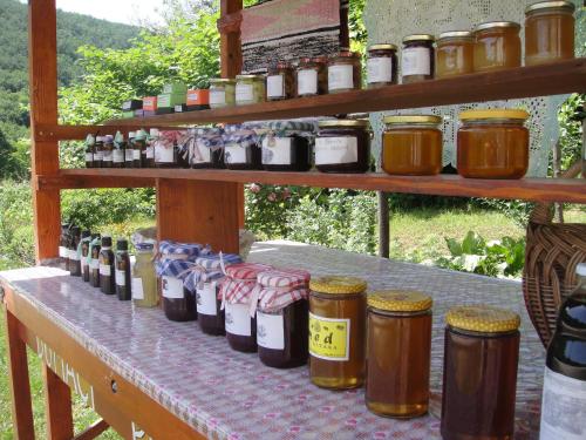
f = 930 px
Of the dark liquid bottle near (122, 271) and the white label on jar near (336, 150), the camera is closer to the white label on jar.
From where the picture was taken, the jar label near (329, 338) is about 132 cm away.
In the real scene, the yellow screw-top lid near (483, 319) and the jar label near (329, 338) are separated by 25 cm, point to point.
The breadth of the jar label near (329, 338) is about 8 cm.
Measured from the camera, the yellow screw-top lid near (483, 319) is 115 cm away.
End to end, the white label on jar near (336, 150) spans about 6 cm.
